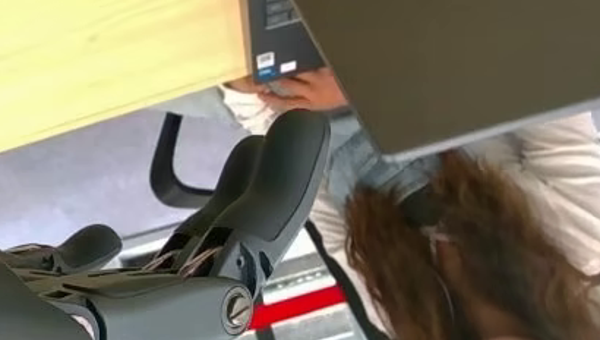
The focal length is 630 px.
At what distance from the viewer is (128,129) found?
2.26 meters

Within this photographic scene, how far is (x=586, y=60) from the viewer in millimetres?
280

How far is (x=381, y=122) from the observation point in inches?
10.49

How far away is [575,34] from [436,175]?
2.052 feet

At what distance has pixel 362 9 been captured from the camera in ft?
1.05

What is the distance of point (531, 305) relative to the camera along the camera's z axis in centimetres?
87.2

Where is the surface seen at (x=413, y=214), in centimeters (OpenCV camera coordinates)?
(15.2, 6.0, 93.4)

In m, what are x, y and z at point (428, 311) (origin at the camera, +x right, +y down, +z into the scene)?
(0.161, 0.183, 0.897)

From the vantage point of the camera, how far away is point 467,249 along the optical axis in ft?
2.96

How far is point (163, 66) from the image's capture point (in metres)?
0.58

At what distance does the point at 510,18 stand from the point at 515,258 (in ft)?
2.05

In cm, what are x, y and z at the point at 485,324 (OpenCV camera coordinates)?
(22.7, 19.3, 88.0)

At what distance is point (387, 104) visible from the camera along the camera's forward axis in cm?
27.3

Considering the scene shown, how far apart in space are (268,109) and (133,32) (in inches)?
17.57

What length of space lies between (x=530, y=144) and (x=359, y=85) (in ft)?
2.22

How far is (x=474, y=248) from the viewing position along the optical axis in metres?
0.90

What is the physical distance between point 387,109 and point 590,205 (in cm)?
68.6

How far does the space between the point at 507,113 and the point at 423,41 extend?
2.19 inches
